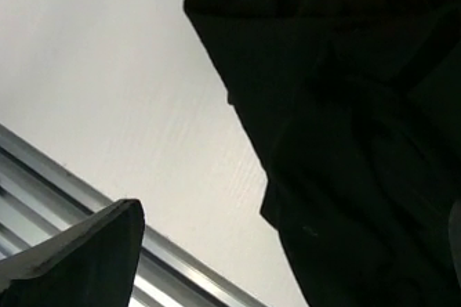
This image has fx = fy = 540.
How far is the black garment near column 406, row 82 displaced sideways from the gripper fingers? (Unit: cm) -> 5.3 cm to the right to line up with the black garment near column 406, row 82.
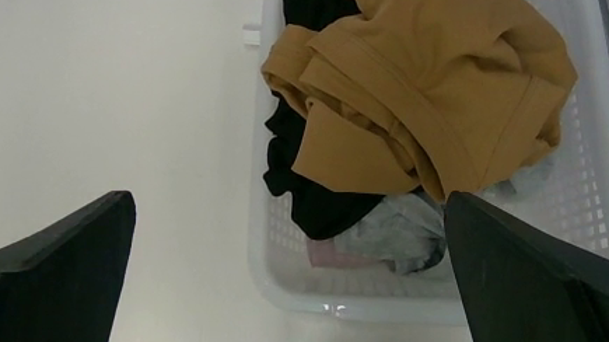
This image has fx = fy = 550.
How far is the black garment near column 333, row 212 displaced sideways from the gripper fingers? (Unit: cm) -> 3.1 cm to the right to line up with the black garment near column 333, row 212.
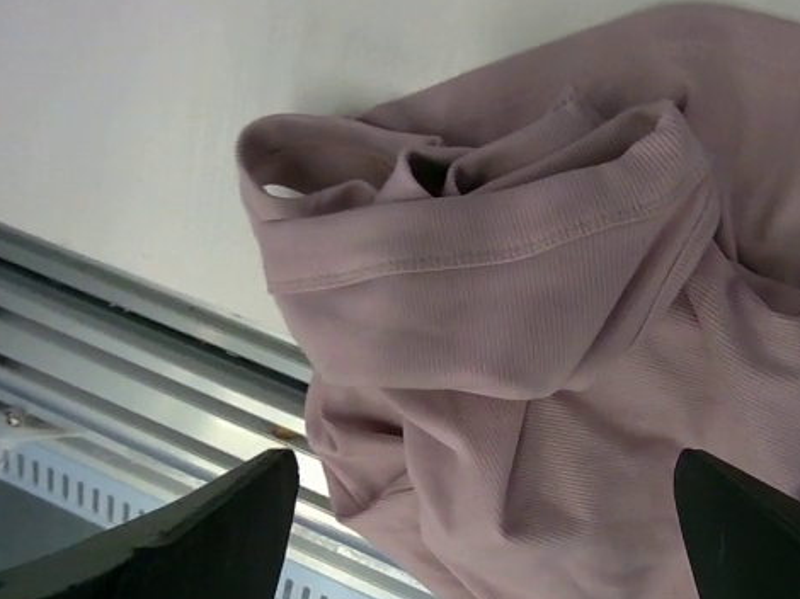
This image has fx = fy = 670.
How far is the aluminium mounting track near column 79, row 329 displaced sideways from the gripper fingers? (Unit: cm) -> 22.0 cm to the left to line up with the aluminium mounting track near column 79, row 329.
